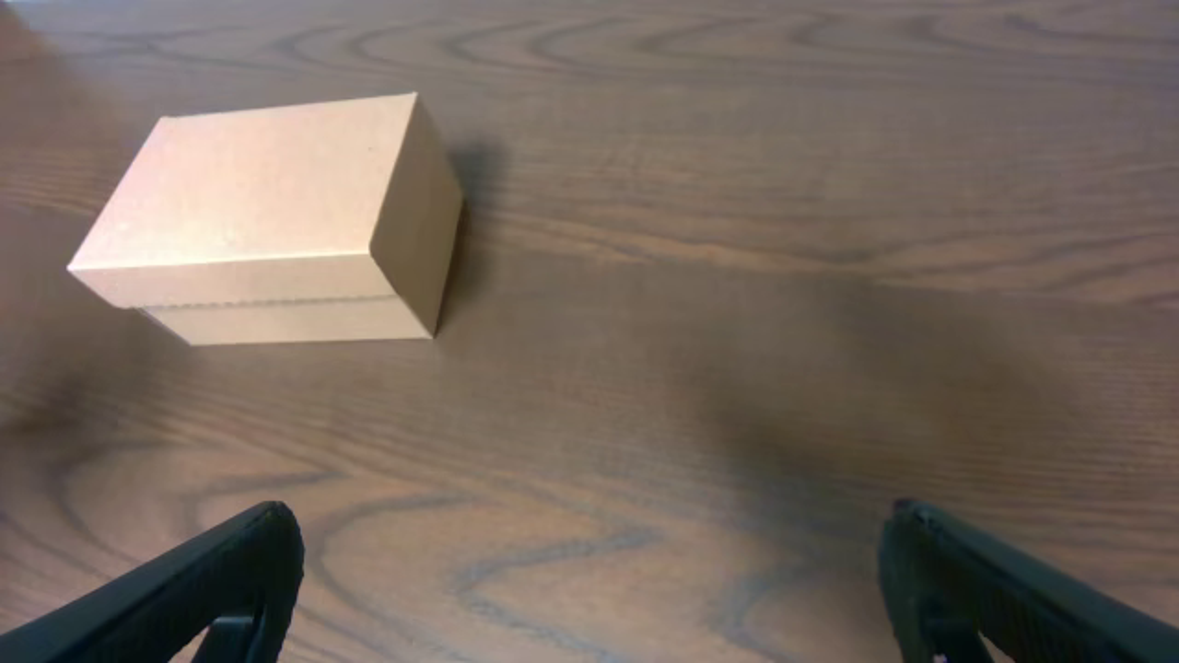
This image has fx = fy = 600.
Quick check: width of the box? About 0.157 m
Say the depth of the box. About 0.334 m
